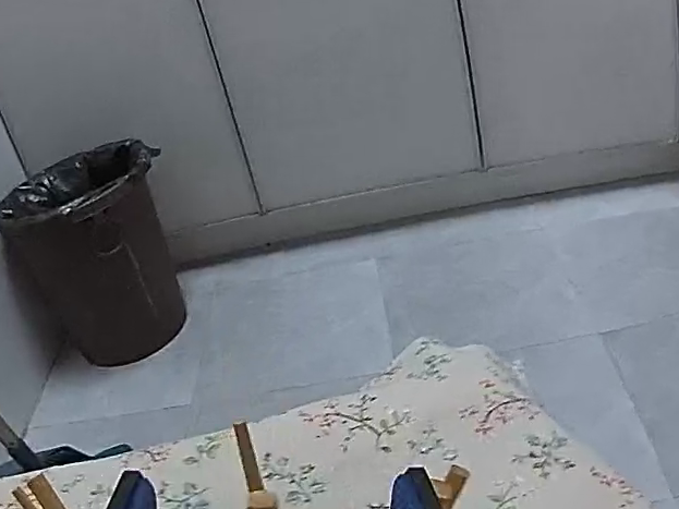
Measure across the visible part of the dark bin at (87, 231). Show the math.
True span: about 36.1 cm
Edges: (59, 161), (172, 336)
Span in pixels = sqrt((172 - 59)^2 + (336 - 161)^2) = 208 px
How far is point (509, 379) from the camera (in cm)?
50.1
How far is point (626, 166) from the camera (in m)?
1.12
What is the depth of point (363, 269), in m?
1.15
